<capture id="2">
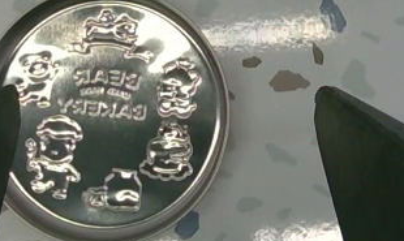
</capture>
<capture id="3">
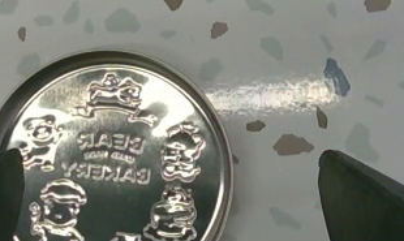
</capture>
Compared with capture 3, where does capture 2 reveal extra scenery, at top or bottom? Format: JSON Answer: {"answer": "bottom"}
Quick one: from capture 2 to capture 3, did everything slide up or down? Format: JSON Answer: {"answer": "down"}
